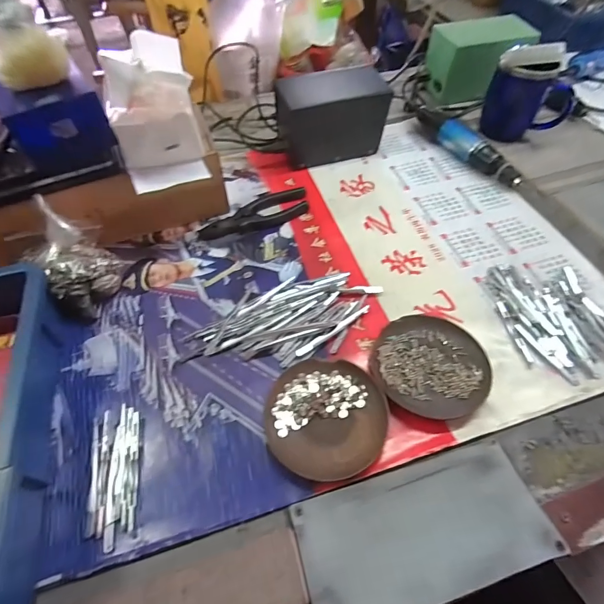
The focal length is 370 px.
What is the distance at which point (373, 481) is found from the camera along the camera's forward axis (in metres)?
0.32

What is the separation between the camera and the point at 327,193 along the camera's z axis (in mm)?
573

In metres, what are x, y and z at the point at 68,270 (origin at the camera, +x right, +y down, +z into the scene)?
(-0.272, -0.037, 0.434)

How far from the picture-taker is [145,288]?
0.47 meters

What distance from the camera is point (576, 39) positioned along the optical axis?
2.741 feet

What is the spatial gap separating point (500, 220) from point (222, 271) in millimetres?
396

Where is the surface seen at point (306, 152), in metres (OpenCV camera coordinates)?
(0.008, -0.240, 0.601)

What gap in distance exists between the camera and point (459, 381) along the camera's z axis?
37.4cm

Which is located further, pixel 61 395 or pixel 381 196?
pixel 381 196

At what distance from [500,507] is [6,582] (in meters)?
0.37

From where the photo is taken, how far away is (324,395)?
368 mm

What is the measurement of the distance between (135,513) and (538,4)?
4.030 ft

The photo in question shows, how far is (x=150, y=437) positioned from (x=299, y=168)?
0.45 m

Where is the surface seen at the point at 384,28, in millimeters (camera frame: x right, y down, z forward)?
(385, -1275, 1740)

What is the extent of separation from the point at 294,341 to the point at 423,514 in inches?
7.86

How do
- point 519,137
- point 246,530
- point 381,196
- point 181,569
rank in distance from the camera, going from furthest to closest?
point 519,137 → point 381,196 → point 246,530 → point 181,569

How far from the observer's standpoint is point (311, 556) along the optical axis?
0.959 ft

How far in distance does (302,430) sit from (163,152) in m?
0.35

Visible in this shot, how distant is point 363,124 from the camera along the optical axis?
584 millimetres

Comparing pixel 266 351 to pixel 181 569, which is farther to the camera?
pixel 266 351

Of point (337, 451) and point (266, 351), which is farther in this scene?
point (266, 351)

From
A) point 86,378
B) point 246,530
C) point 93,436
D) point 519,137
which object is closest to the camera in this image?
point 246,530

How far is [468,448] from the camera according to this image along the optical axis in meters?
0.34
